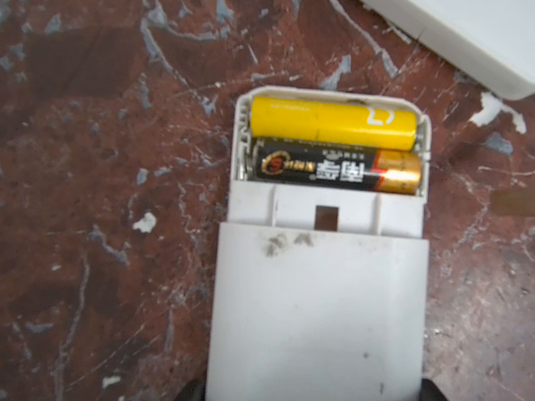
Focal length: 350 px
For the black-and-gold battery at (x=342, y=166), the width is 1.0 cm.
In the real world, the longest dimension of the yellow battery at (x=345, y=123) is about 4.2 cm.
In the real world, the longest dimension of the black-and-gold battery at (x=342, y=166) is about 4.3 cm.
The Euclidean distance from the black-and-gold battery at (x=342, y=166) to the yellow battery at (x=345, y=123) measures 1.0 cm.
